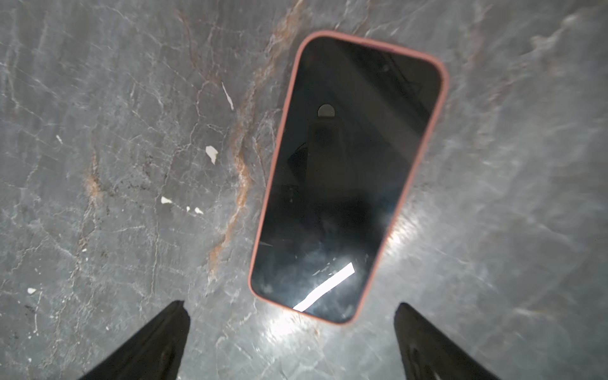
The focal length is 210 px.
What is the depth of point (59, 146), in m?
0.152
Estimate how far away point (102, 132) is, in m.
0.146
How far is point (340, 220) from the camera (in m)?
0.129
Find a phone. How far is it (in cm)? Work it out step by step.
Location: (366, 92)
Opposite edges: (272, 161), (405, 194)
Apparent size = √((405 − 272)² + (194 − 161)²) = 137 px
Real size ≈ 7.7 cm
Depth = focal length × real size / apparent size = 210 × 7.7 / 137 = 11.8 cm
